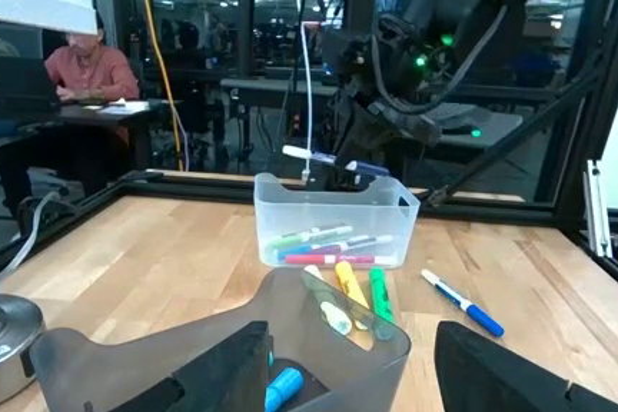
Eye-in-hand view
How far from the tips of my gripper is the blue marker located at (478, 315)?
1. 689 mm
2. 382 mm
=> 2. 382 mm
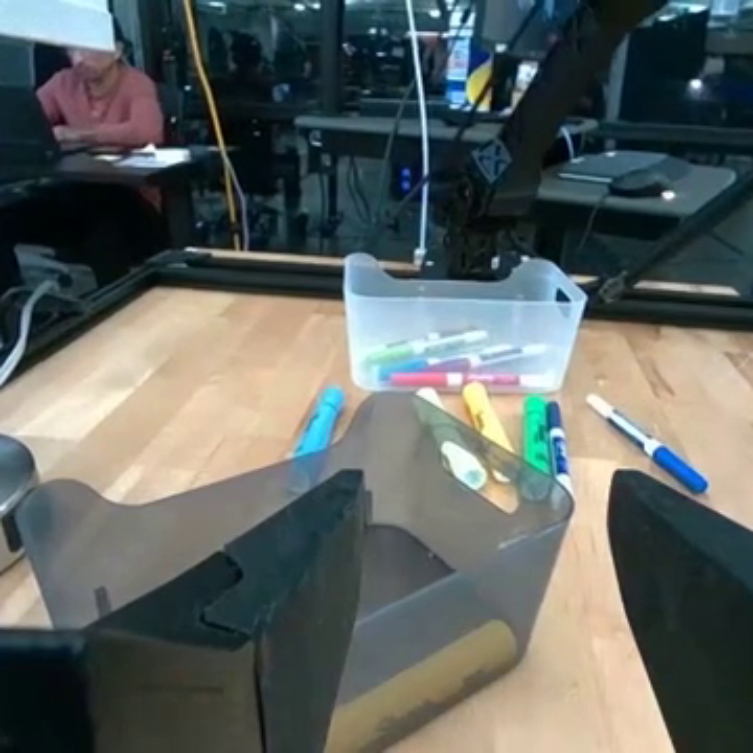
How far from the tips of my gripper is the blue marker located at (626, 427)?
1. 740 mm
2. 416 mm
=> 2. 416 mm
